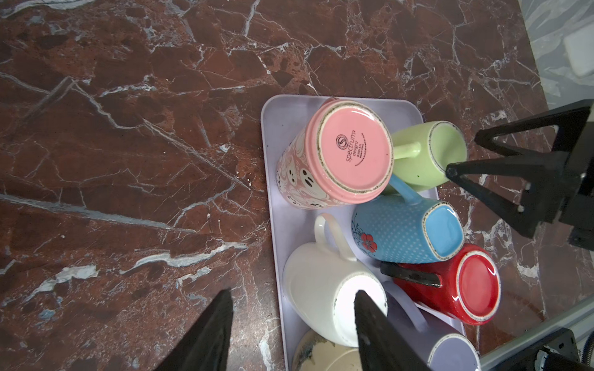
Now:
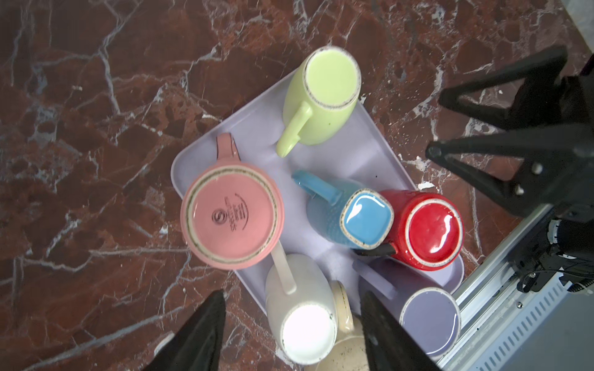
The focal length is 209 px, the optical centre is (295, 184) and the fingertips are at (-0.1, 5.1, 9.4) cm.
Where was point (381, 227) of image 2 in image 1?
[452, 245]
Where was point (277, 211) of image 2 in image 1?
[390, 170]
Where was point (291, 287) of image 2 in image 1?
[352, 256]
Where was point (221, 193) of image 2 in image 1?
[351, 125]
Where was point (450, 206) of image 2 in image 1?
[494, 270]
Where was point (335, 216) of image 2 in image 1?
[416, 214]
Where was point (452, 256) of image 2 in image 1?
[487, 317]
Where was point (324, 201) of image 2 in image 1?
[398, 202]
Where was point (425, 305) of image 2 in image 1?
[452, 355]
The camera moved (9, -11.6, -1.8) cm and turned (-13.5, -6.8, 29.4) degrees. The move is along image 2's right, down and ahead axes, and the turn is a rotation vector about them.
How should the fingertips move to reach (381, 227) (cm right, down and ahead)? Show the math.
Same point in image 1: (452, 245)
Lens distortion: small
Corrected for the turn = (452, 245) rotated by (13.5, 6.8, -29.4) degrees = (493, 100)
Parallax in y = 100 - 227 = -127 px
Pixels from centre = 100 - 184 = -84 px
Depth = (focal length * move down - pixels from centre * move ahead) / parallax = (209 * (-11.6) - (-84) * (-1.8)) / (-127) = (-2424.4 - 151.2) / (-127) = -2575.6 / (-127) = 20.3 cm
Right of the camera ≈ 8.3 cm
Down from the camera ≈ 3.8 cm
From the fingertips = (right, down, depth) - fingertips = (8.3, 3.8, 20.3) - (-0.1, 5.1, 9.4) = (8.4, -1.3, 10.9) cm
Between the fingers? no
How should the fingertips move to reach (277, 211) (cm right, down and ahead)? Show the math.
Same point in image 1: (390, 170)
Lens distortion: small
Corrected for the turn = (390, 170) rotated by (13.5, 6.8, -29.4) degrees = (394, 59)
Parallax in y = 59 - 211 = -152 px
Pixels from centre = 59 - 184 = -125 px
Depth = (focal length * move down - pixels from centre * move ahead) / parallax = (209 * (-11.6) - (-125) * (-1.8)) / (-152) = (-2424.4 - 225) / (-152) = -2649.4 / (-152) = 17.4 cm
Right of the camera = (x - centre x) * depth / focal length = (277 - 295) * 17.4 / 209 = -1.5 cm
Down from the camera = (y - centre y) * depth / focal length = (211 - 184) * 17.4 / 209 = 2.2 cm
From the fingertips = (right, down, depth) - fingertips = (-1.5, 2.2, 17.4) - (-0.1, 5.1, 9.4) = (-1.4, -2.9, 8.0) cm
Between the fingers? no
